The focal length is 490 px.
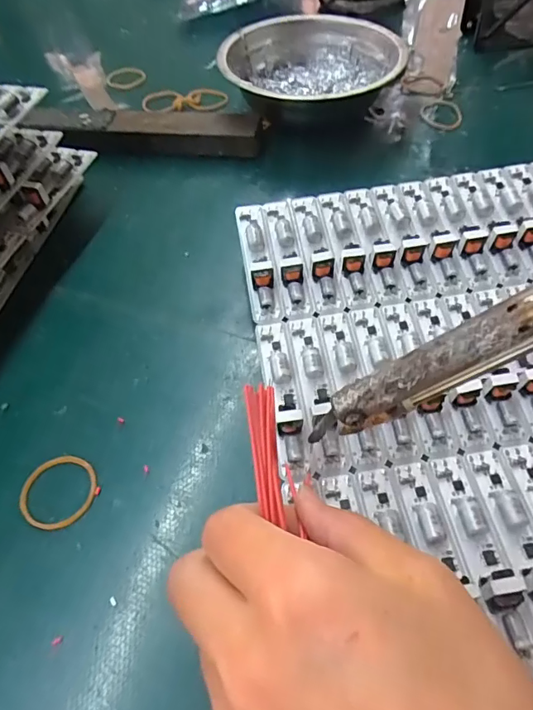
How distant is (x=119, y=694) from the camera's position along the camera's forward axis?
161 mm

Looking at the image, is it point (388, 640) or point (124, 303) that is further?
point (124, 303)

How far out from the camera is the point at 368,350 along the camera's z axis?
221 millimetres

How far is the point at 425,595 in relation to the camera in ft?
0.402

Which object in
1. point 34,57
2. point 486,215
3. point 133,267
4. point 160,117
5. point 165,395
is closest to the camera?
point 165,395

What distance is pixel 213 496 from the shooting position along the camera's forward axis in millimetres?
199

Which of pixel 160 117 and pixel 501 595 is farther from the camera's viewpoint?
pixel 160 117

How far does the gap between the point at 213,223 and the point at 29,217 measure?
102mm

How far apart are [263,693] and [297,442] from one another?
0.104 meters

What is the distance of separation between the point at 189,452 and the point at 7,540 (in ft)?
0.254

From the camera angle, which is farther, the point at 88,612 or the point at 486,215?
the point at 486,215

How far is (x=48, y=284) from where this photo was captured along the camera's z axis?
27.8cm

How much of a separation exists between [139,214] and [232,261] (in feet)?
0.253

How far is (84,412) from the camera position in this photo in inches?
8.87

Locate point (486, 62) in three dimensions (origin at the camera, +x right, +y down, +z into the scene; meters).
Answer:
(0.172, -0.230, 0.384)

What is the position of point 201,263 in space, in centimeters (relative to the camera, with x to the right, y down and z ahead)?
(-3.7, -5.2, 28.0)

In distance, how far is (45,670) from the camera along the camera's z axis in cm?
16.6

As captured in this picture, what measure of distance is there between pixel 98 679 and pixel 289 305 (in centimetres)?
16.6

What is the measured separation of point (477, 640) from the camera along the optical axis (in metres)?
0.113

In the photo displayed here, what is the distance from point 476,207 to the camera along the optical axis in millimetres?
256

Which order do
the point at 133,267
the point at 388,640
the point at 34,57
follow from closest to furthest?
the point at 388,640 → the point at 133,267 → the point at 34,57

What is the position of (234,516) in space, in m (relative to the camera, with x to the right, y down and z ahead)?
(-0.009, 0.048, 0.144)

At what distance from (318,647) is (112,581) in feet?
0.344
